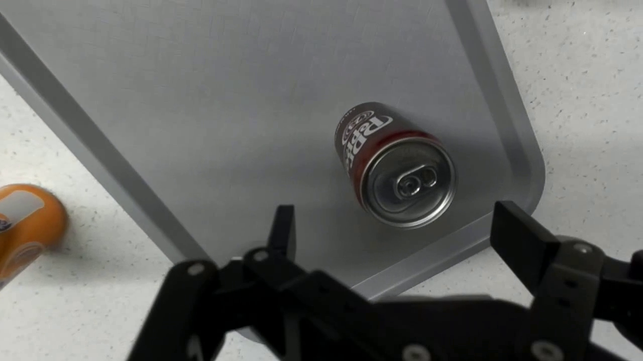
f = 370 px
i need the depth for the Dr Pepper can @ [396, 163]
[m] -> 0.194 metres
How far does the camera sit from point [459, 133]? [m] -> 0.302 metres
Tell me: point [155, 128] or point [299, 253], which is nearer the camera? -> Point [155, 128]
